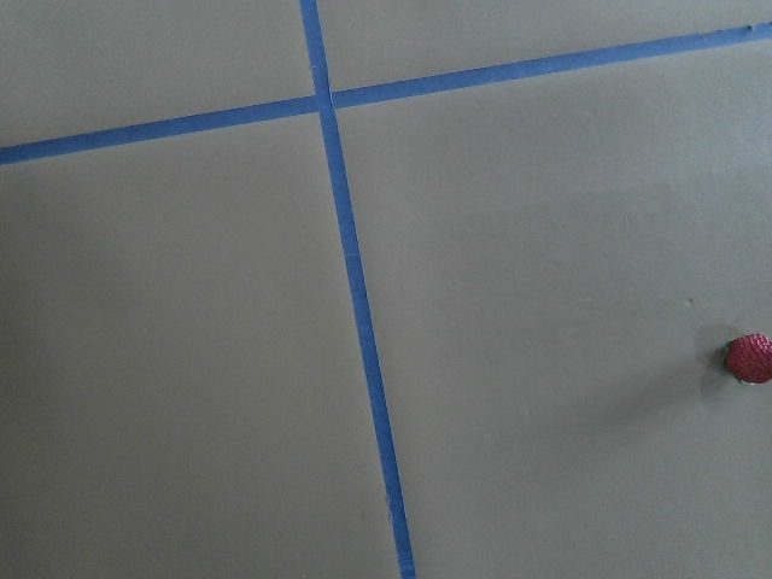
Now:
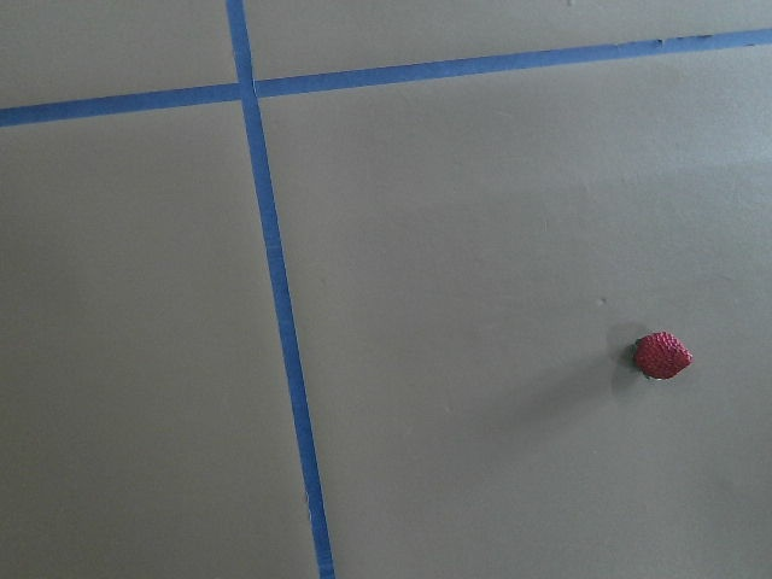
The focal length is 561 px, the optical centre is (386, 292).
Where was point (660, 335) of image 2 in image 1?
[753, 338]
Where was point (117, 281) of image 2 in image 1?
[206, 291]
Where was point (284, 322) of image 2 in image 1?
[363, 328]
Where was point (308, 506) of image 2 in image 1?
[389, 507]
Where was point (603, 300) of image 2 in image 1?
[690, 302]
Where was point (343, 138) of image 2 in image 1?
[418, 144]
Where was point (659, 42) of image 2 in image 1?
[748, 29]
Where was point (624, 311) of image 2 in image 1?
[713, 313]
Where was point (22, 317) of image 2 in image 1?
[120, 326]
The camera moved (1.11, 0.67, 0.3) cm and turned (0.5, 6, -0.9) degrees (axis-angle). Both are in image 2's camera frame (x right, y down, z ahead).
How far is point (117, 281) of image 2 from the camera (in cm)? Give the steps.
Match in image 1: (206, 291)
Lens distortion: small
With the camera's turn undone = (206, 291) rotated by (-0.5, -6, 0.9) degrees = (139, 293)
Disparity in x = 139 - 117 = 22 px
Pixels from centre = 139 - 386 = -247 px
Depth = (focal length * move right - pixels from centre * move ahead) / disparity = (561 * 1.11 - (-247) * 0.3) / 22 = (622.71 - (-74.1)) / 22 = 696.81 / 22 = 31.7 cm
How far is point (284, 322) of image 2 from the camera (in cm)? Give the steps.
Match in image 1: (363, 328)
Lens distortion: small
With the camera's turn undone = (363, 328) rotated by (-0.5, -6, 0.9) degrees = (303, 332)
Disparity in x = 303 - 284 = 19 px
Pixels from centre = 303 - 386 = -83 px
Depth = (focal length * move right - pixels from centre * move ahead) / disparity = (561 * 1.11 - (-83) * 0.3) / 19 = (622.71 - (-24.9)) / 19 = 647.61 / 19 = 34.1 cm
